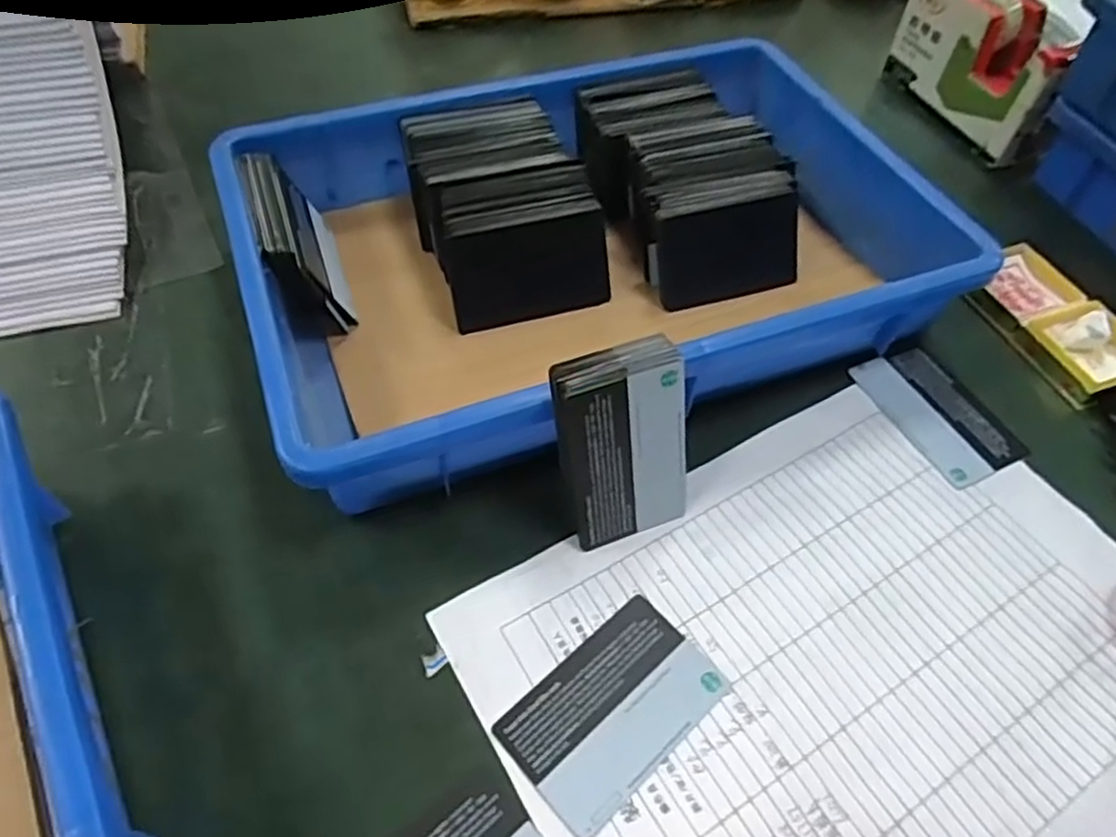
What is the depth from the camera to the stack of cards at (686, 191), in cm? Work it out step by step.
Edge pixels: (686, 69), (686, 308)
Actual size parallel to the image plane ≈ 14.7 cm
Size in pixels = 308 - 69 = 239 px
Focal length ≈ 730 px
Distance from the camera = focal length * actual size / size in pixels = 730 * 14.7 / 239 = 44.9 cm
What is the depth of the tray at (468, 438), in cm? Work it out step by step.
Edge pixels: (262, 399), (990, 234)
Actual size parallel to the image plane ≈ 42.4 cm
Size in pixels = sqrt((990 - 262)^2 + (399 - 234)^2) = 746 px
Distance from the camera = focal length * actual size / size in pixels = 730 * 42.4 / 746 = 41.5 cm
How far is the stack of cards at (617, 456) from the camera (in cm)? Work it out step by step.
Edge pixels: (617, 346), (617, 540)
Actual size parallel to the image plane ≈ 8.4 cm
Size in pixels = 540 - 346 = 194 px
Distance from the camera = focal length * actual size / size in pixels = 730 * 8.4 / 194 = 31.6 cm
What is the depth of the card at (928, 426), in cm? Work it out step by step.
Edge pixels: (877, 357), (993, 472)
Actual size parallel to the image plane ≈ 8.7 cm
Size in pixels = sqrt((993 - 877)^2 + (472 - 357)^2) = 163 px
Distance from the camera = focal length * actual size / size in pixels = 730 * 8.7 / 163 = 39.0 cm
